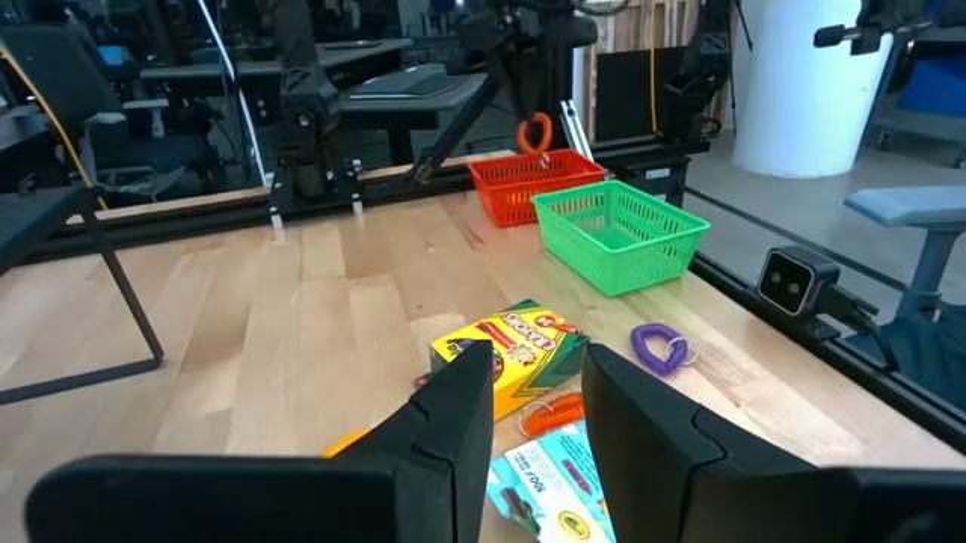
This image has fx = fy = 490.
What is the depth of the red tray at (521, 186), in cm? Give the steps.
Real span ~ 15.6 cm
Opposite edges: (480, 196), (604, 174)
Apparent span = sqrt((604 - 480)**2 + (196 - 174)**2) = 126 px
Distance = focal length * real span / apparent span = 490 * 15.6 / 126 = 60.7 cm
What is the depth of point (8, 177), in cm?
168.1
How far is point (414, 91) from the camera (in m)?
1.09
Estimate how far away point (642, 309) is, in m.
0.44
